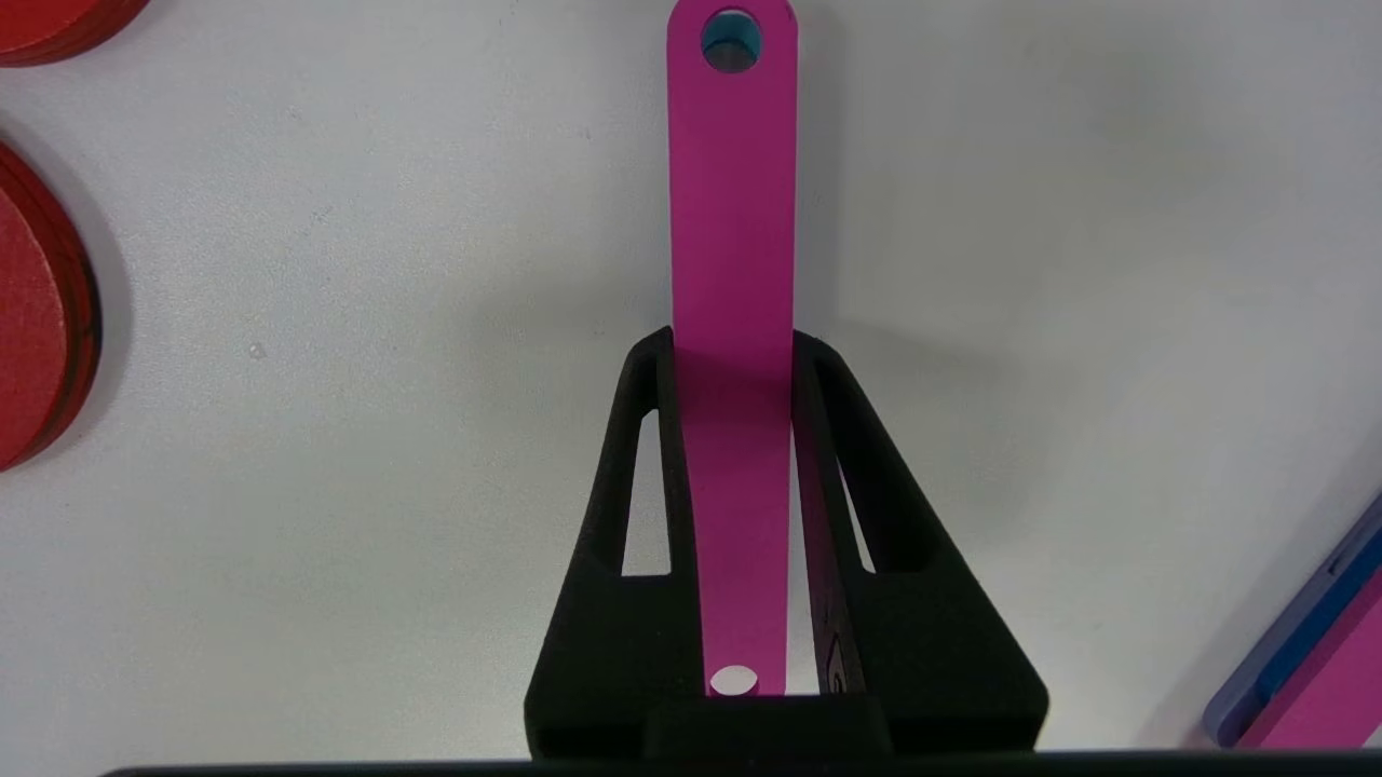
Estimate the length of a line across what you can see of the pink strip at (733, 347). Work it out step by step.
Real size ≈ 1.9 cm
Edges: (674, 347), (793, 347)
Size in the image = 793 − 674 = 119 px
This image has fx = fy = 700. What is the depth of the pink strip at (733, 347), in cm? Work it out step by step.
Distance from the camera = focal length × real size / size in the image = 700 × 1.9 / 119 = 11.2 cm
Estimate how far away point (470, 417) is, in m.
0.131
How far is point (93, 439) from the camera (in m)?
0.130
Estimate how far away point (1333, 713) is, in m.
0.135
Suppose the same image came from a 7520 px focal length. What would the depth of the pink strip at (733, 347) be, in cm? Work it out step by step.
Distance from the camera = focal length × real size / size in the image = 7520 × 1.9 / 119 = 120.1 cm
